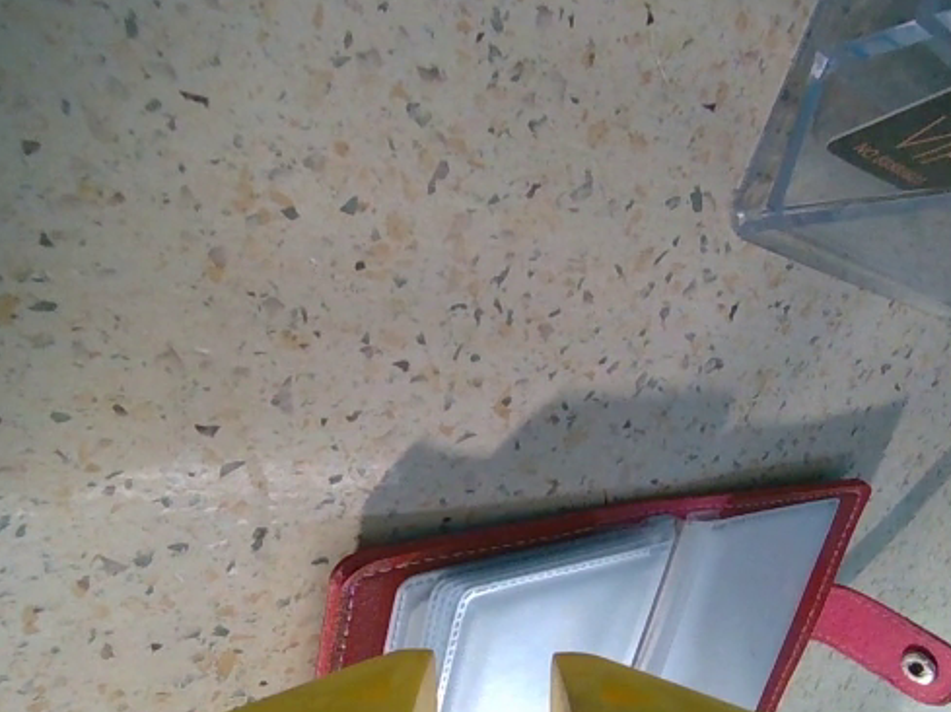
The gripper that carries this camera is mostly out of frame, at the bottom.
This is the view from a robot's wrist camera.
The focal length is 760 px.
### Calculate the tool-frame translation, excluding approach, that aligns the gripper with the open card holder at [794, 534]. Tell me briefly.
It's 78 millimetres right and 44 millimetres down.

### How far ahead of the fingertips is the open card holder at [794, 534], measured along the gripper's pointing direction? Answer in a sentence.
The approach-axis offset between the TCP and the open card holder at [794, 534] is 95 millimetres.

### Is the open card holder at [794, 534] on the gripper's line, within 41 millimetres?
No.

